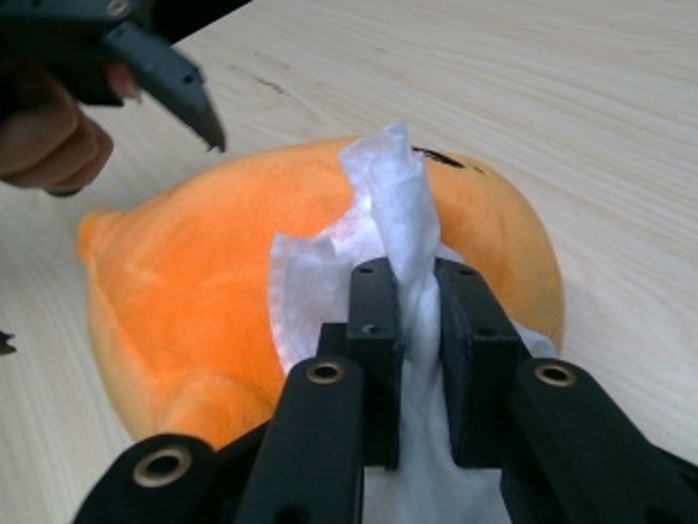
[request] the depth at the white wipe @ (393, 197)? (Unit: cm) Leave out the unit.
[reply] 11.1
[request] How far is the toy @ (186, 287) from me, looking through this camera? (Unit: cm) Leave out the unit.
[reply] 12.8
[request] Could you check which is nearer to the camera, the spot at pixel (140, 42) or the spot at pixel (389, 239)?
[reply] spot at pixel (389, 239)
[request] Depth-wise, which is further back, the spot at pixel (598, 289) or the spot at pixel (363, 396)?
[reply] spot at pixel (598, 289)
[request] depth of the spot at pixel (90, 400)
(Unit: cm) Leave out the unit.
[reply] 22.5
[request] Distance between the spot at pixel (363, 396) and the white wipe @ (393, 197) please
(Unit: cm) Leave out the unit.
[reply] 5.8
[request] Please give distance of the toy @ (186, 287) from the spot at pixel (140, 42). (Unit: cm) Leave out the unit.
[reply] 7.7
